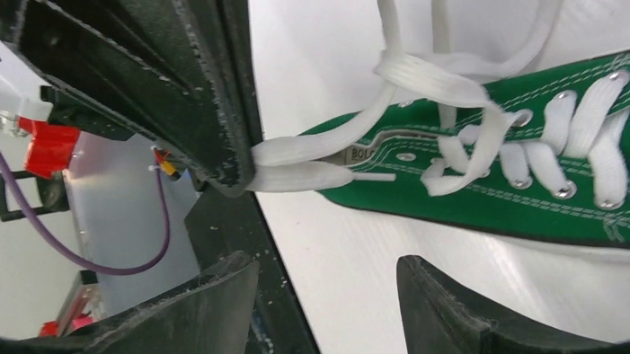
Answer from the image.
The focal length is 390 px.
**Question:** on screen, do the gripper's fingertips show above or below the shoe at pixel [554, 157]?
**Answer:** below

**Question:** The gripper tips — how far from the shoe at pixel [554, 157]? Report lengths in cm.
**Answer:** 10

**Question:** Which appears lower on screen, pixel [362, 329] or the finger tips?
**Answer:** pixel [362, 329]

